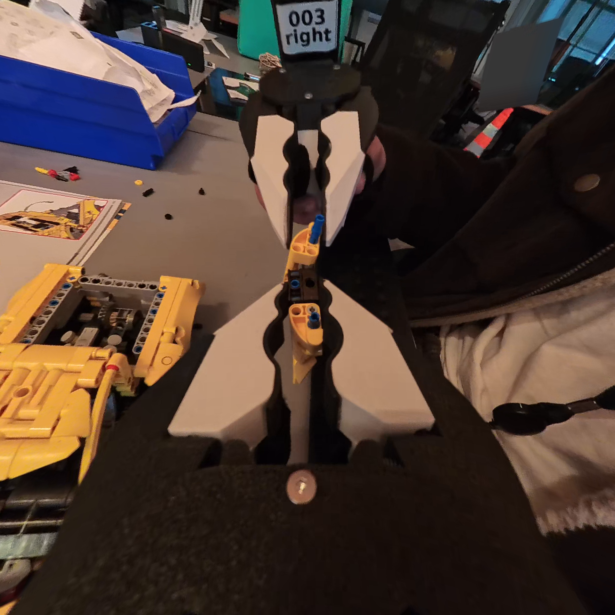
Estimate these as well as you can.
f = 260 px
Prompt: Between point 28,42 and point 102,40, which is further from where the shot was taken?
Response: point 102,40

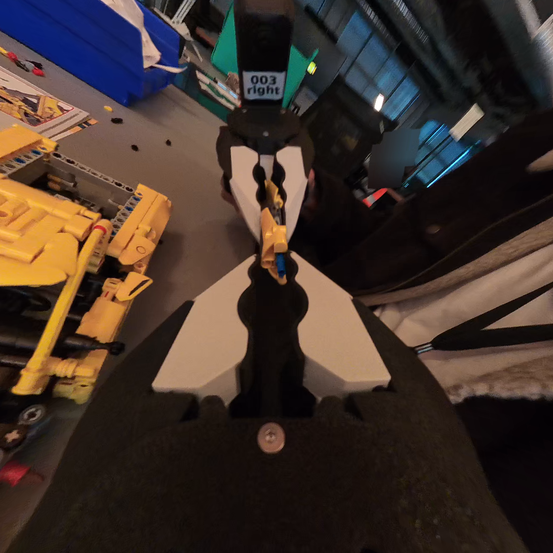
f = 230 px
Prompt: Between point 455,7 and point 11,407, which is further from where the shot was taken?
Response: point 455,7

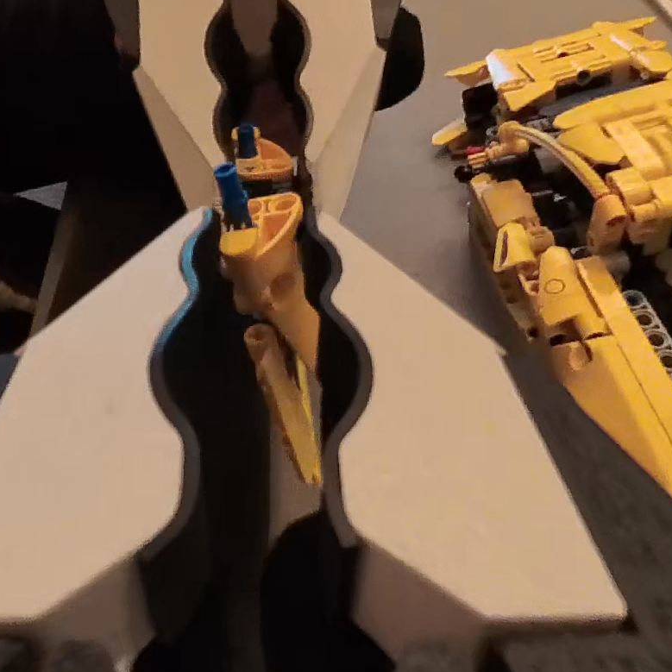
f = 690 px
Prompt: Between point 107,332 and point 215,574, which is further from where the shot was taken?
Response: point 215,574

